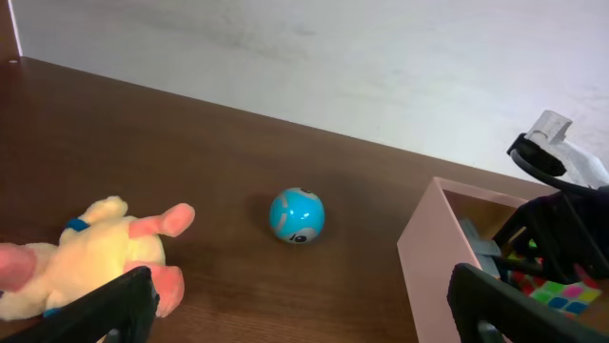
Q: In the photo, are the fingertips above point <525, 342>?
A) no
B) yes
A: B
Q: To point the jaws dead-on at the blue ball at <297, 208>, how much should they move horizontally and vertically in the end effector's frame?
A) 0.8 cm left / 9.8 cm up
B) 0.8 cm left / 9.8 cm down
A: B
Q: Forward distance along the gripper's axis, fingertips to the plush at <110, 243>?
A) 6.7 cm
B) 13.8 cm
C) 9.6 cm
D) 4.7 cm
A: C
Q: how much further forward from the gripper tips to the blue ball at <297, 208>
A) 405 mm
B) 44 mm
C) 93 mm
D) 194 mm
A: D
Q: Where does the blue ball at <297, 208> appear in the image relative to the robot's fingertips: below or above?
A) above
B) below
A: A
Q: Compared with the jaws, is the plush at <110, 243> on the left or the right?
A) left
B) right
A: A
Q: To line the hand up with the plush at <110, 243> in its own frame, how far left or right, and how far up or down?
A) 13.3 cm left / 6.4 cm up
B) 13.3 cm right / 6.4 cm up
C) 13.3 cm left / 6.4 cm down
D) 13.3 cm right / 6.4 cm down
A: C
